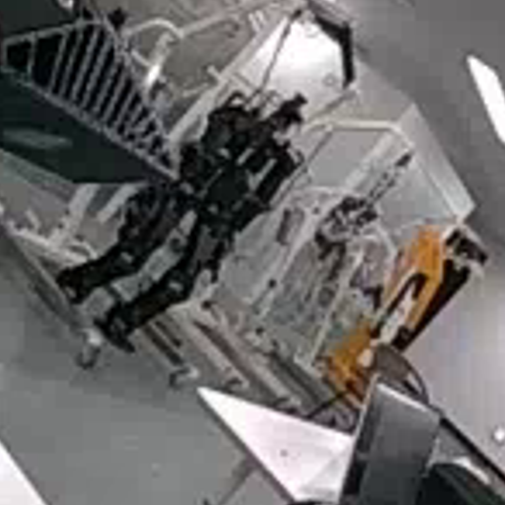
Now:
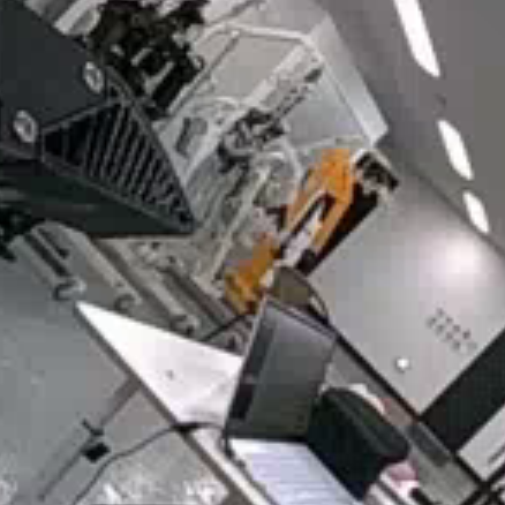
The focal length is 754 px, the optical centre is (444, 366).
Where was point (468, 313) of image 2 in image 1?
out of view
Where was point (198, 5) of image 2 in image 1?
[297, 105]
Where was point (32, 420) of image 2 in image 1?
[151, 502]
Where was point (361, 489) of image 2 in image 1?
out of view
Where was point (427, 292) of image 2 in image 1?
out of view
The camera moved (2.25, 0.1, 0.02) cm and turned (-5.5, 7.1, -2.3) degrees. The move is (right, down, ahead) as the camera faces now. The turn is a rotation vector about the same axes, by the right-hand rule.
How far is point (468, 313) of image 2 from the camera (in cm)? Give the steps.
Match in image 1: out of view, so can't triangulate
Depth by eye ≈ 836.5 cm
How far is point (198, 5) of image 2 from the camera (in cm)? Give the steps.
Match in image 1: (297, 105)
Lens distortion: small
Corrected for the turn = (297, 105) rotated by (5.5, -7.1, 2.3) degrees = (202, 2)
Shift in x = 202 - 198 = 4 px, too small to triangulate
Depth by eye ≈ 308.3 cm
